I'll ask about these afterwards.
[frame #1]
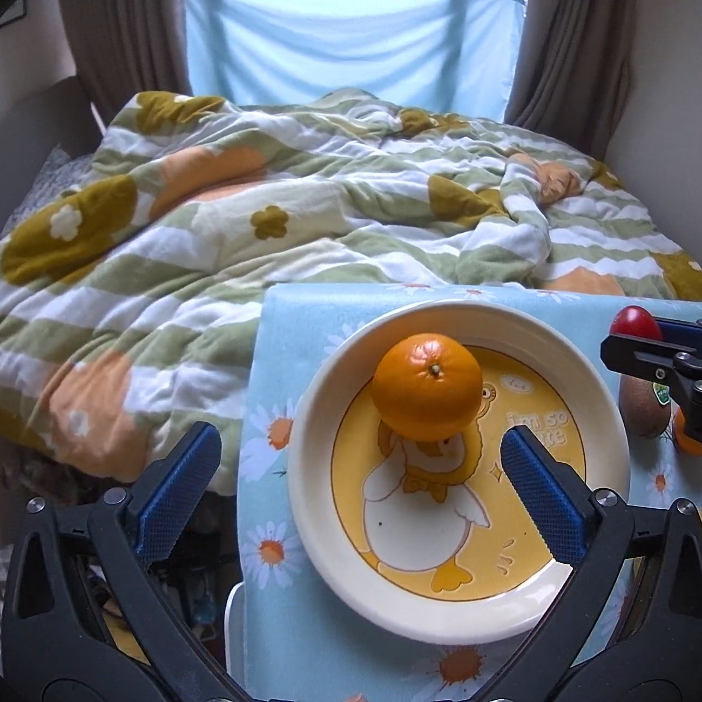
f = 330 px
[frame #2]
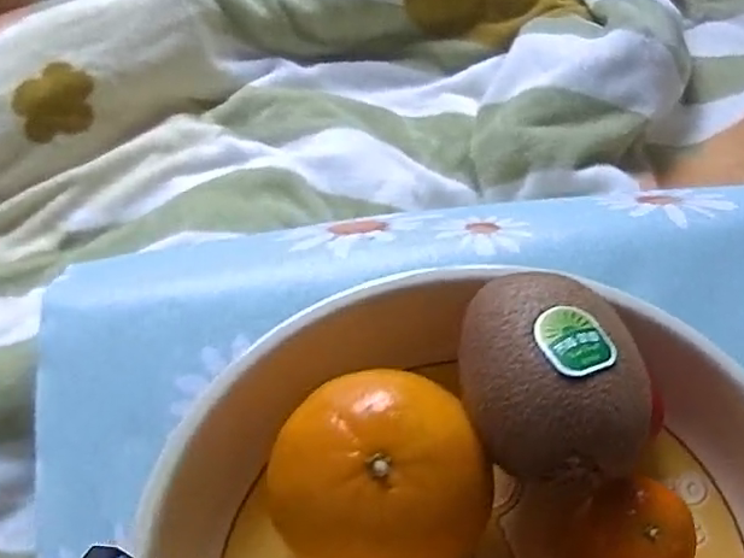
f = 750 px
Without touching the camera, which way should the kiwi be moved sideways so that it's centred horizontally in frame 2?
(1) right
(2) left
2
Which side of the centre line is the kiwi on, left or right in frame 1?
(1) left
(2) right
2
